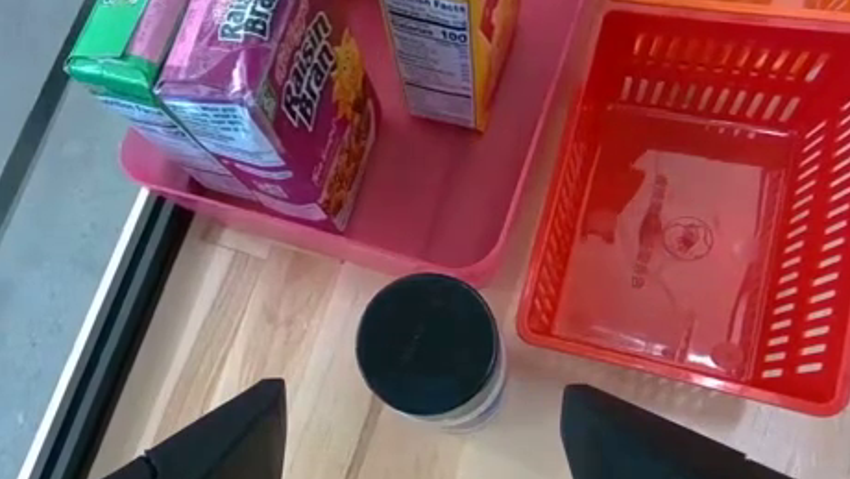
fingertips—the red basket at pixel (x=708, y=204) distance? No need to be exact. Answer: Looks like 234 millimeters.
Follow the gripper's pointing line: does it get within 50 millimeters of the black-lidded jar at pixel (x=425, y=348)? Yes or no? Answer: yes
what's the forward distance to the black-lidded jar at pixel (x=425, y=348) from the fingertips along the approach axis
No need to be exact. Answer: 70 millimeters forward.
